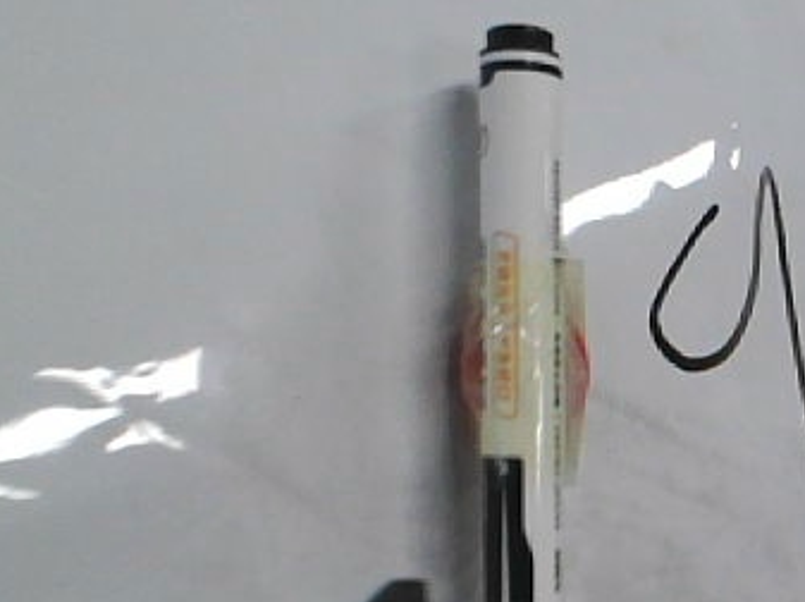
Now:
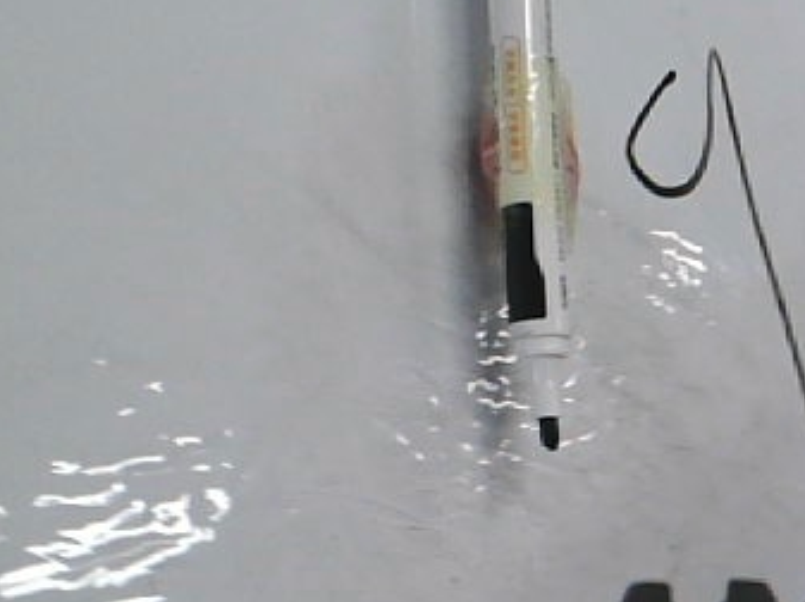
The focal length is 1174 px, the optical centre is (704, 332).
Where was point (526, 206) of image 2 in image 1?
[515, 463]
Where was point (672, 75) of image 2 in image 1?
[714, 210]
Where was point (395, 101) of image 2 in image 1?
[353, 303]
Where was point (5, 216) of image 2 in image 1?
out of view
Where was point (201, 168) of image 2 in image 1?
[78, 440]
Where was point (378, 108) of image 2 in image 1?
[330, 317]
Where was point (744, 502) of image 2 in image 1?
out of view
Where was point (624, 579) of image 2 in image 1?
out of view
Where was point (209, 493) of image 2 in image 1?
out of view
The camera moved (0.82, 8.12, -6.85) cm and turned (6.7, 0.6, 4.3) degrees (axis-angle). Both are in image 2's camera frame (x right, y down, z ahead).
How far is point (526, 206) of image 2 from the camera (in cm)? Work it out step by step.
Same point in image 1: (515, 463)
Lens distortion: small
Without the rotation = (515, 463) rotated by (-6.7, -0.6, -4.3) degrees = (514, 619)
Shift in y = 619 − 206 = 413 px
Pixels from centre = 619 − 332 = 287 px
Depth = (focal length × move down − pixels from centre × move ahead) / shift = (1174 × 8.12 − 287 × (-6.85)) / 413 = (9532.88 − (-1965.95)) / 413 = 11498.83 / 413 = 27.8 cm
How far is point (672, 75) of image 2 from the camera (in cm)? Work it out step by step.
Same point in image 1: (714, 210)
Lens distortion: small
Without the rotation = (714, 210) rotated by (-6.7, -0.6, -4.3) degrees = (698, 348)
Shift in y = 348 − 75 = 273 px
Pixels from centre = 348 − 332 = 16 px
Depth = (focal length × move down − pixels from centre × move ahead) / shift = (1174 × 8.12 − 16 × (-6.85)) / 273 = (9532.88 − (-109.6)) / 273 = 9642.48 / 273 = 35.3 cm
